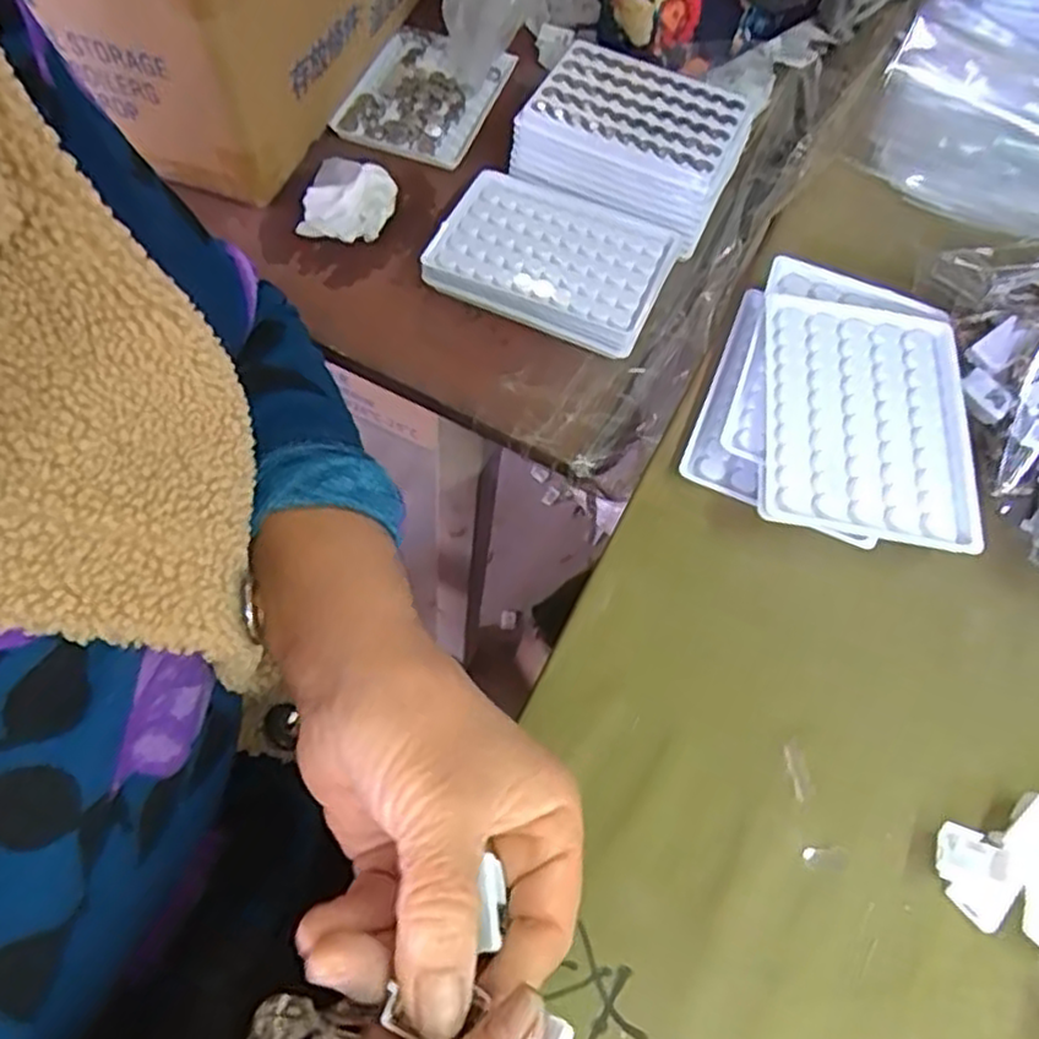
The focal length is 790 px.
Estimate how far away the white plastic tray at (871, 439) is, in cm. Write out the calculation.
Edge pixels: (866, 307), (866, 536)
Real span ≈ 10.8 cm
Apparent span = 536 - 307 = 229 px
Depth = focal length · real span / apparent span = 790 · 10.8 / 229 = 37.3 cm
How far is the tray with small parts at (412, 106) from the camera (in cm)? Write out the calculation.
Edge pixels: (328, 126), (517, 57)
Real span ≈ 14.0 cm
Apparent span = √((517 - 328)² + (126 - 57)²) = 201 px
Depth = focal length · real span / apparent span = 790 · 14.0 / 201 = 55.0 cm
